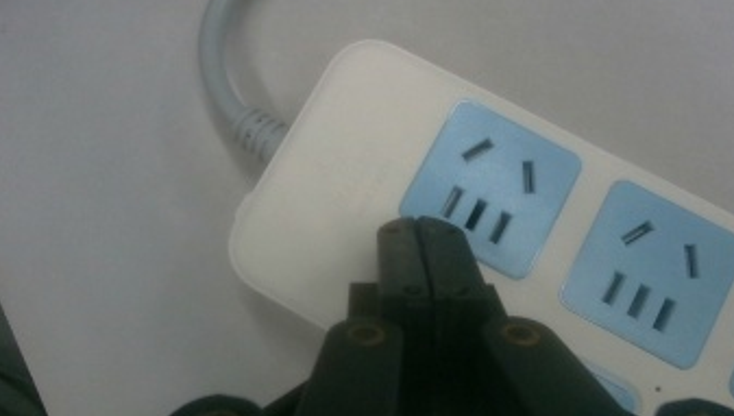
How far into the scene is the surface at (595, 295), counting from the camera, in cm? -> Maybe 10.6 cm.
Depth of the surface at (192, 9) from the viewer, in cm? -> That's 15.4 cm.
Find the depth of the surface at (214, 360). I need it in cm. -> 13.5 cm, roughly.
distance from camera to the surface at (674, 179), in cm? -> Approximately 14.1 cm.
How much larger is the depth of the surface at (190, 251) than that of the surface at (373, 53), in cm? -> Around 2.1 cm, I think.
Any idea how far the surface at (192, 9) is from the surface at (190, 251), in cm? -> Straight line: 7.8 cm.
